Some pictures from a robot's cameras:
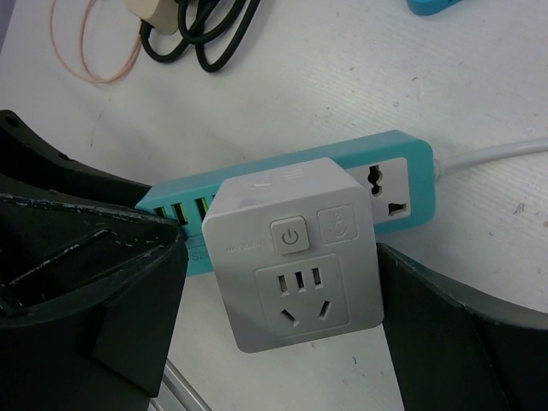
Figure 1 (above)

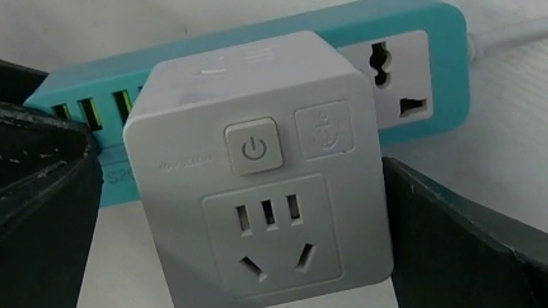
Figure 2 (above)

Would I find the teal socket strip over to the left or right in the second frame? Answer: left
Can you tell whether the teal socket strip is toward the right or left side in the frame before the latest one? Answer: left
